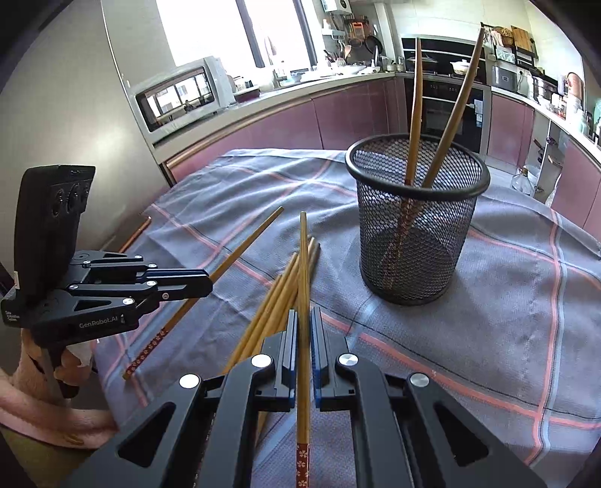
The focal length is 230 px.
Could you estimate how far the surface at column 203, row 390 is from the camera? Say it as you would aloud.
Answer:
seven centimetres
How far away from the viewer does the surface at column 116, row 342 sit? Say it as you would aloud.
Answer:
nineteen centimetres
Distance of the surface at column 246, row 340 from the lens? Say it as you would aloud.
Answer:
sixteen centimetres
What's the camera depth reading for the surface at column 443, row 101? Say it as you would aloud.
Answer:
one hundred forty centimetres
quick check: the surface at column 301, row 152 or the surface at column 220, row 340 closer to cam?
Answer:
the surface at column 220, row 340
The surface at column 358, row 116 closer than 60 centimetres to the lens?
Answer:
nope
